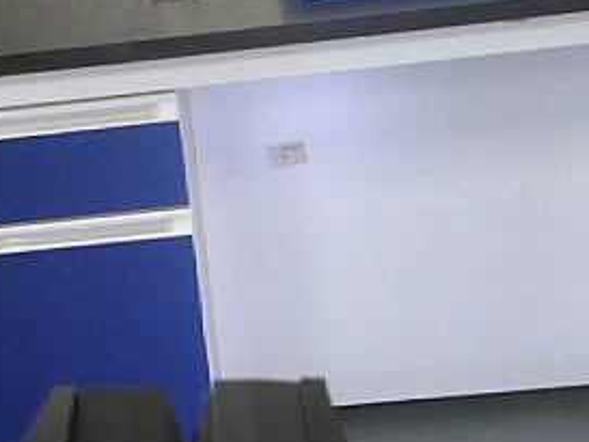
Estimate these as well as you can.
1. Order the surface at (130, 259) and the surface at (255, 335) by distance to the camera: which is closest?
the surface at (130, 259)
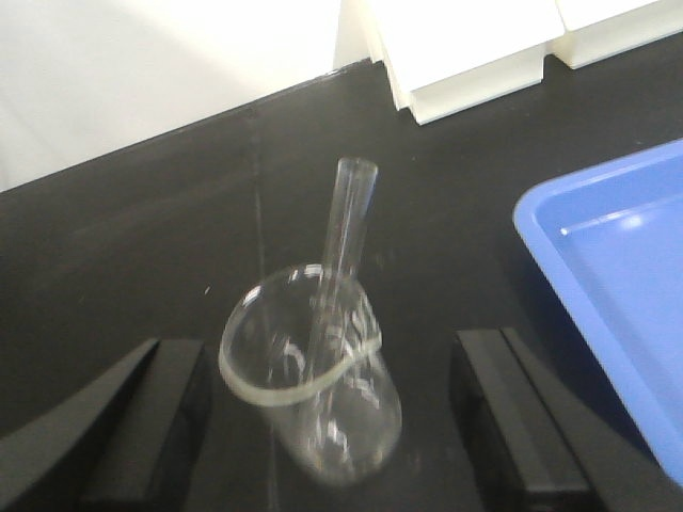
2. Order the surface at (667, 244) and the surface at (234, 38) by distance to the camera: which is closest?
the surface at (667, 244)
